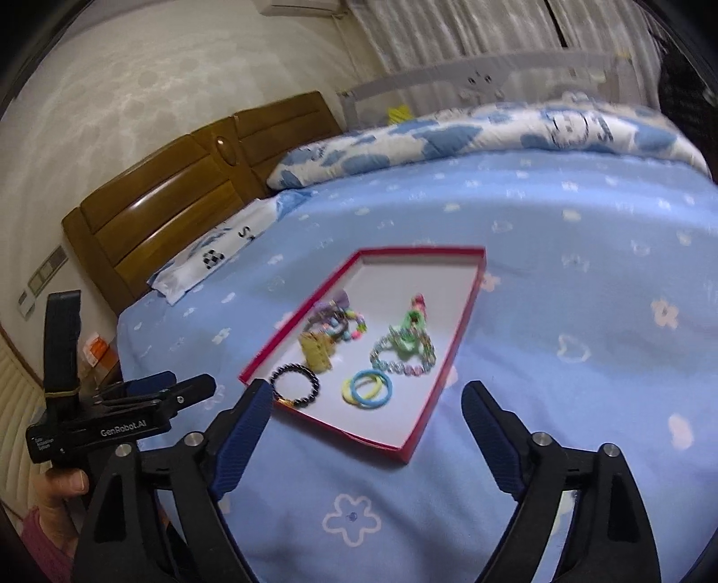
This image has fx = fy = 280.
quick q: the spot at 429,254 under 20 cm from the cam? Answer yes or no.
No
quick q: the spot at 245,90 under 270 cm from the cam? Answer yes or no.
Yes
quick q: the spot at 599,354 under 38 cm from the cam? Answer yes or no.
Yes
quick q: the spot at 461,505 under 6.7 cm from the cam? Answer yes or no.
No
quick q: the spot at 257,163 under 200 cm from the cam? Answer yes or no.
Yes
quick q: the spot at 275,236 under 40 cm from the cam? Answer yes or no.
No
